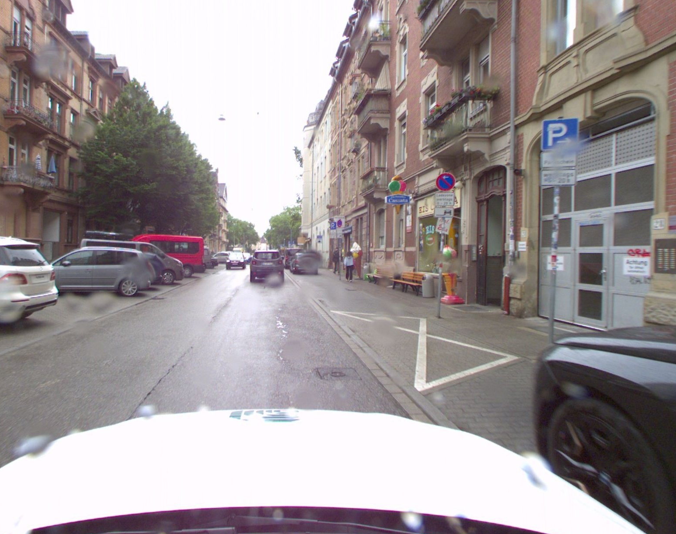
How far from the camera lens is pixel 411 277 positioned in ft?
55.8

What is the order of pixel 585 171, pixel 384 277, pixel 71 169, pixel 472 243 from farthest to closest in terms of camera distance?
pixel 71 169 → pixel 384 277 → pixel 472 243 → pixel 585 171

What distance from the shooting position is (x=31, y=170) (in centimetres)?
2023

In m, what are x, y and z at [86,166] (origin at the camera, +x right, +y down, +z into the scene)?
(-17.92, -7.04, 27.33)

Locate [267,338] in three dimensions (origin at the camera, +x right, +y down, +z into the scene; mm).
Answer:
(-1275, 1243, 7451)

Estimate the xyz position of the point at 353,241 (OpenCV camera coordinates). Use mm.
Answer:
(851, -1640, 27787)

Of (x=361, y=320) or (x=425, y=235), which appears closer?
(x=361, y=320)

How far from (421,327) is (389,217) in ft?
40.5

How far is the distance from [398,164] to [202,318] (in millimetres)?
12496

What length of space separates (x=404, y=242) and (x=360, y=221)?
8205mm

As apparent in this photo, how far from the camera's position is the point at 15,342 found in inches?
249

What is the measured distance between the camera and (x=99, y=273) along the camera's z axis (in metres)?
12.9

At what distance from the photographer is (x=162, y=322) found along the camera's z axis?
28.8ft

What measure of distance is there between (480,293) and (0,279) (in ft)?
38.0

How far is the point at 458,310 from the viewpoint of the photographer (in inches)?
443

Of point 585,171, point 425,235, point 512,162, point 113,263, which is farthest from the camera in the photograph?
point 425,235

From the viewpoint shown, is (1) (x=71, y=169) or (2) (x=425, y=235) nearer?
(2) (x=425, y=235)

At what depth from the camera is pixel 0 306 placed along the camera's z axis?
21.8 feet

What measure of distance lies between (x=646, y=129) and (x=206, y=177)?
103 feet

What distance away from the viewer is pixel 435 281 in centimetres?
1510

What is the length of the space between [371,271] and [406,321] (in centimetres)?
1387

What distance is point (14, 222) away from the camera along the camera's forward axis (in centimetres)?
2080

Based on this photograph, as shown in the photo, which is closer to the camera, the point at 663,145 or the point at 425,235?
the point at 663,145
